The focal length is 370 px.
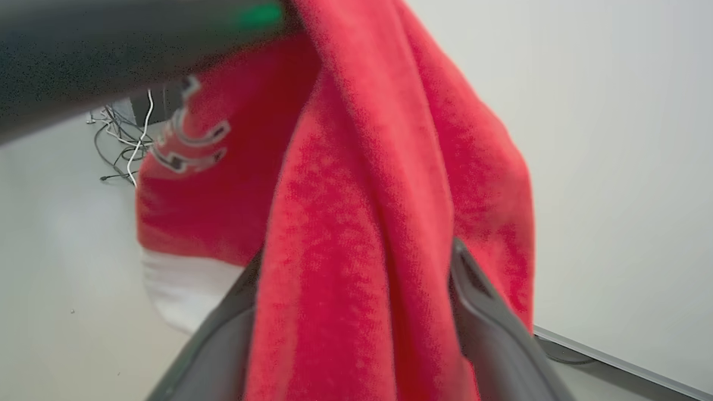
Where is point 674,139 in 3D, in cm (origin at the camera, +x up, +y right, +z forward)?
(7.9, 40.4, 45.3)

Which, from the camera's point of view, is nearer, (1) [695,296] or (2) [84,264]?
(1) [695,296]

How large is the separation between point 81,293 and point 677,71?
111.2 cm

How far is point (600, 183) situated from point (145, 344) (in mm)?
824

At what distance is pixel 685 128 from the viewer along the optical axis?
443 millimetres

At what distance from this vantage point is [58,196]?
3.836ft

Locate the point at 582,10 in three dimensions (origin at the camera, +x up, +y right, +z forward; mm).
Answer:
(238, 282, 461)

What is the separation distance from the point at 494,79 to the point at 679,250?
1.170 feet

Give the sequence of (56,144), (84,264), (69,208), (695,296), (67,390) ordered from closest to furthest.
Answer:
(695,296)
(67,390)
(84,264)
(69,208)
(56,144)

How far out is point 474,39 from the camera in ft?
1.78

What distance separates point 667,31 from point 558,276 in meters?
0.37

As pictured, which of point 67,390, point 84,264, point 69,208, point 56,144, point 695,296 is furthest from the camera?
point 56,144

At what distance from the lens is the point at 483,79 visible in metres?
0.56

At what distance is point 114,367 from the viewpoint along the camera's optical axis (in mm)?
642

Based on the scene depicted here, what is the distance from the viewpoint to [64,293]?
79.8 centimetres

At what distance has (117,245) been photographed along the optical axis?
95.8 cm

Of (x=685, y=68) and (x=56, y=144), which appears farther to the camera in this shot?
(x=56, y=144)

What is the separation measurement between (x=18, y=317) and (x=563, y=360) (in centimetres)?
109.6

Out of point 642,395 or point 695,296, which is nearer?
point 695,296

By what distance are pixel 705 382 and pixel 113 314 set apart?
107.8 centimetres

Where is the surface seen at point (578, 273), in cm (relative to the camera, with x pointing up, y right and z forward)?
(-11.7, 35.9, 57.9)

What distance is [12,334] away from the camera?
69.5 cm

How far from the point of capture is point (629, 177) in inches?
19.49
